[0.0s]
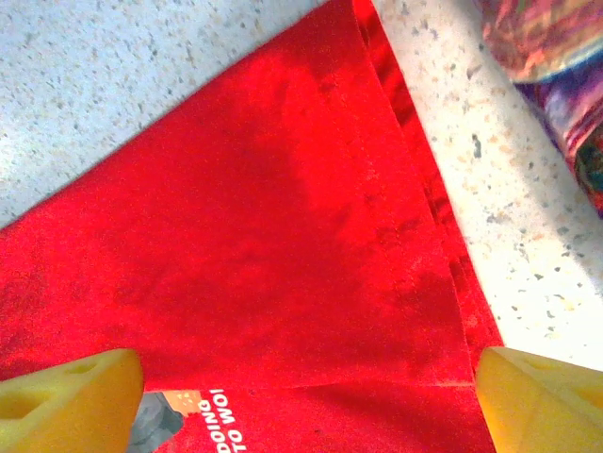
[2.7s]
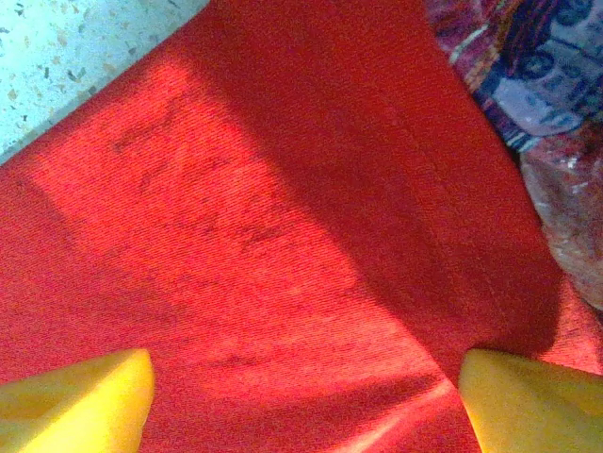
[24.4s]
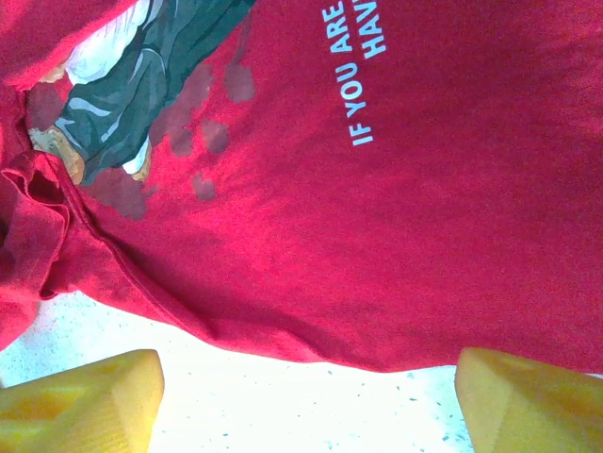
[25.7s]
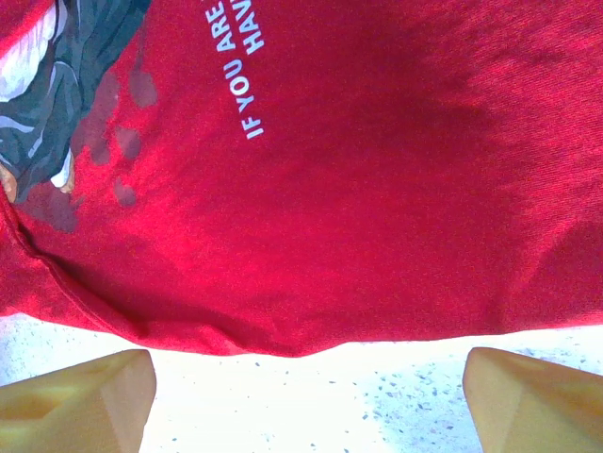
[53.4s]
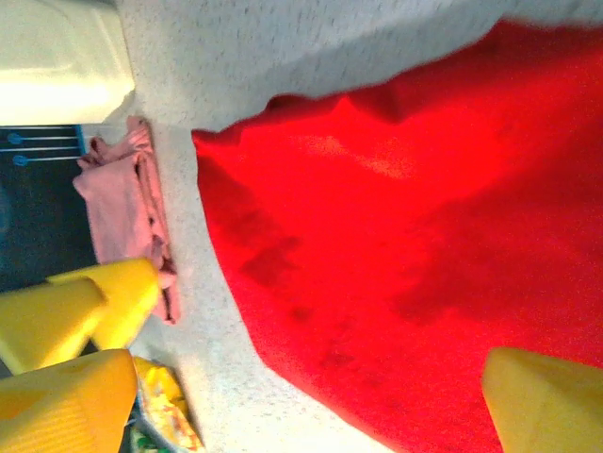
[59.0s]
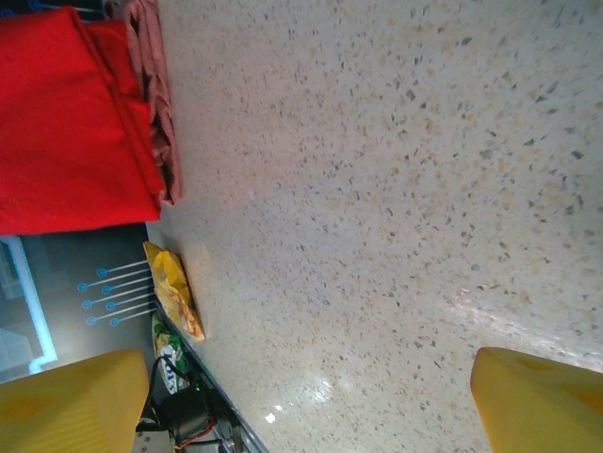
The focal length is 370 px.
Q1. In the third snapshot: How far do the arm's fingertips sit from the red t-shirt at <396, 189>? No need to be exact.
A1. I'd put it at 8 centimetres.

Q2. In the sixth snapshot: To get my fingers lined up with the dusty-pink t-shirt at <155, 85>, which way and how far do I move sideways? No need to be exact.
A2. Estimate: 16 centimetres left.

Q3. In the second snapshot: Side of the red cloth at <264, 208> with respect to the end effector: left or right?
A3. The answer is left.

